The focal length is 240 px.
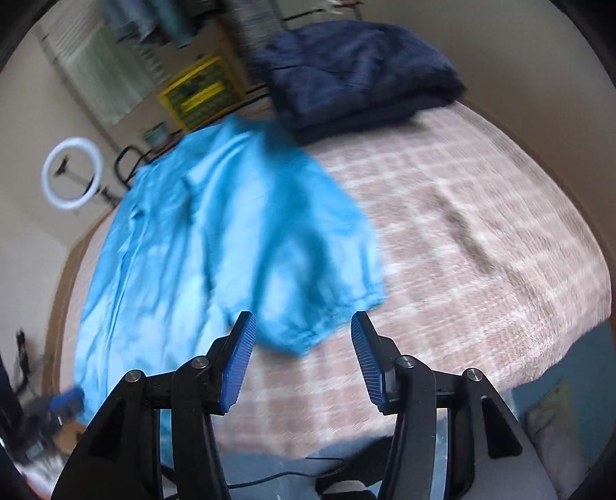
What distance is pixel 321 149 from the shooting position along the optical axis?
283mm

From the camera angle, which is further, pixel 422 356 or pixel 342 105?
pixel 342 105

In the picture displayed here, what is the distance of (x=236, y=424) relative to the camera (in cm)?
14.0

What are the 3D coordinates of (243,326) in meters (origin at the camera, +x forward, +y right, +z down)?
(0.097, -0.026, 0.030)

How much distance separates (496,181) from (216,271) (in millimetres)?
295

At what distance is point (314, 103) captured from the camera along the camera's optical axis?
0.245 metres

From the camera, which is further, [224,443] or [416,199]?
[416,199]

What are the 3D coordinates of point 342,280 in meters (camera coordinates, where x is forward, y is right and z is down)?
(0.174, 0.029, 0.018)

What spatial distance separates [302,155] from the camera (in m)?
0.285

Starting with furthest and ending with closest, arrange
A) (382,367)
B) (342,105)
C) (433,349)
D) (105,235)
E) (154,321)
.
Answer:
(105,235) > (342,105) > (154,321) > (433,349) > (382,367)

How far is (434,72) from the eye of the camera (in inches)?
8.19

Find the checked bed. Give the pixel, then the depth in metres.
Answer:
[481, 239], 0.150 metres

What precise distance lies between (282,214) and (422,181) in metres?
0.145

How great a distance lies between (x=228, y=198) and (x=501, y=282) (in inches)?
11.17

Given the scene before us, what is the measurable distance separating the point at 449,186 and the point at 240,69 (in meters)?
1.084

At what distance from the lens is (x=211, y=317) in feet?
0.644

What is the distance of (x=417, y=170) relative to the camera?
8.31 inches

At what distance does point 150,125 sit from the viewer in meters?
0.975
